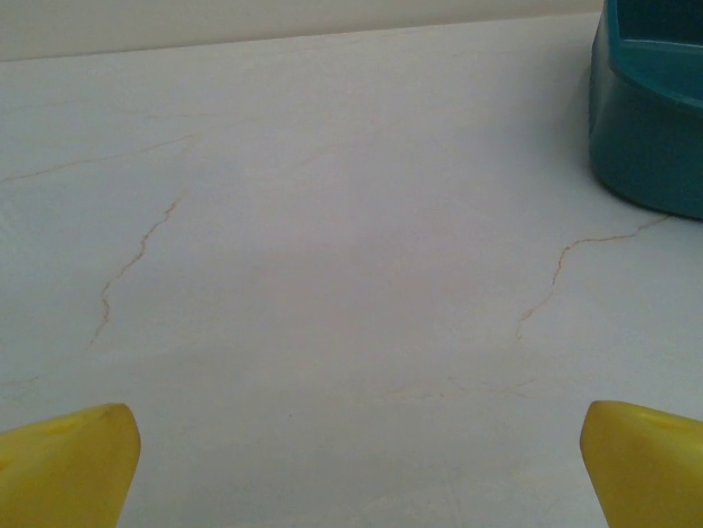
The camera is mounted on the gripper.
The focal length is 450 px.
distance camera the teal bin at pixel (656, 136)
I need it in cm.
20

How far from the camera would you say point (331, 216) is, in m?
0.24

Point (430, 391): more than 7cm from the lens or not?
Yes.

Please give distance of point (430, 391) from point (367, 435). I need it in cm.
3

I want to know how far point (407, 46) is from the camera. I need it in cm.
38

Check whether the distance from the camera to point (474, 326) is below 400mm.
Yes.

